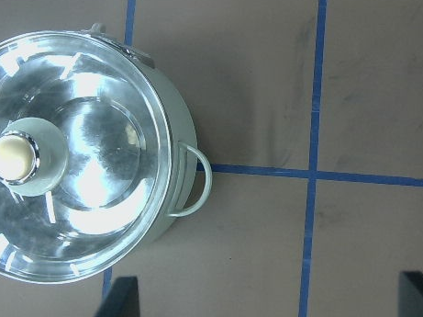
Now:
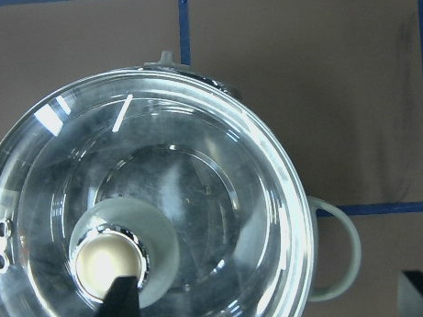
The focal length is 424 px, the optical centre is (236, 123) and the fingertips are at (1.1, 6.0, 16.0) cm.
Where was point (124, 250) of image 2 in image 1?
[25, 149]
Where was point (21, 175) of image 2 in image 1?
out of view
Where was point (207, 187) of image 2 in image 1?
[124, 133]
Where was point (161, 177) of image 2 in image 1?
[91, 122]
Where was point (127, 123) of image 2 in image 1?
[66, 76]
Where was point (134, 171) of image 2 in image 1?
[70, 115]
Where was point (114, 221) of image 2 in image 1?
[26, 130]
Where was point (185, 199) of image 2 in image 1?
[106, 141]
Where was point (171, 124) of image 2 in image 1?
[101, 82]
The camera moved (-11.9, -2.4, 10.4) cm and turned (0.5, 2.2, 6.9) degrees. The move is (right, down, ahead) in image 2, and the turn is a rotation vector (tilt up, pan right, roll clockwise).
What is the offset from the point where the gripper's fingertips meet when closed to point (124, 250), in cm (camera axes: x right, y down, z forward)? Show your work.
Match in image 1: (25, 149)
Lens distortion: small
Without the rotation = (25, 149) rotated by (-0.5, -2.2, -6.9) degrees = (9, 180)
Parallax in x = 9 - 124 = -115 px
Pixels from centre = 9 - 236 = -227 px
Depth = (focal length · move right - pixels from centre · move ahead) / parallax = (424 · (-11.9) - (-227) · 10.4) / (-115) = (-5045.6 - (-2360.8)) / (-115) = -2684.8 / (-115) = 23.3 cm
Right of the camera = (x - centre x) · depth / focal length = (124 - 236) · 23.3 / 424 = -6.2 cm
Down from the camera = (y - centre y) · depth / focal length = (250 - 123) · 23.3 / 424 = 7.0 cm
From the fingertips = (right, down, depth) - fingertips = (-6.2, 7.0, 23.3) - (1.1, 6.0, 16.0) = (-7.3, 1.0, 7.3) cm
Between the fingers? no
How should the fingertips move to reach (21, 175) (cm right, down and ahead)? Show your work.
Match in image 1: out of view, so can't triangulate
Depth by eye ≈ 31.6 cm
Right of the camera = (x - centre x) · depth / focal length = (21 - 236) · 31.6 / 424 = -16.0 cm
Down from the camera = (y - centre y) · depth / focal length = (175 - 123) · 31.6 / 424 = 3.9 cm
From the fingertips = (right, down, depth) - fingertips = (-16.0, 3.9, 31.6) - (1.1, 6.0, 16.0) = (-17.1, -2.1, 15.6) cm
Between the fingers? no
